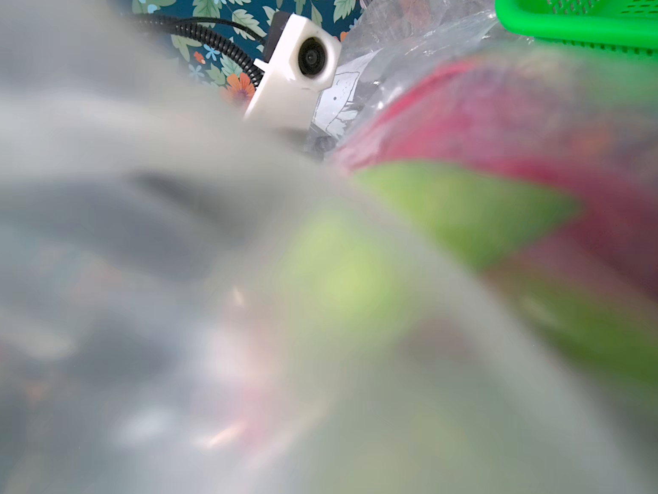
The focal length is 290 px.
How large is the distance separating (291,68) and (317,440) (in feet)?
0.561

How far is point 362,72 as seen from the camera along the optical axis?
34.3 cm

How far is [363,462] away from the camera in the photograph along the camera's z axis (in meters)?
0.065

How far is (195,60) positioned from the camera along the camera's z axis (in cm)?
57.7

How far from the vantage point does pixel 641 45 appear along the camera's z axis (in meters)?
0.161

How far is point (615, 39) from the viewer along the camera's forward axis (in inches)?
6.65

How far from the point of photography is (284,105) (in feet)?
0.577

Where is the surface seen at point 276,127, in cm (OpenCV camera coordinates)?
(-3.3, -7.2, 18.4)

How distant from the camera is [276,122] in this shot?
18.1 centimetres

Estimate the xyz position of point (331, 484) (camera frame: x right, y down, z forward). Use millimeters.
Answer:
(1, 46, 61)

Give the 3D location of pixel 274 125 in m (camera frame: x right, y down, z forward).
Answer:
(-0.034, -0.073, 0.182)

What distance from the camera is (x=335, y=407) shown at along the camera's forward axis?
0.334 ft

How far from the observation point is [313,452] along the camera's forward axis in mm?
100
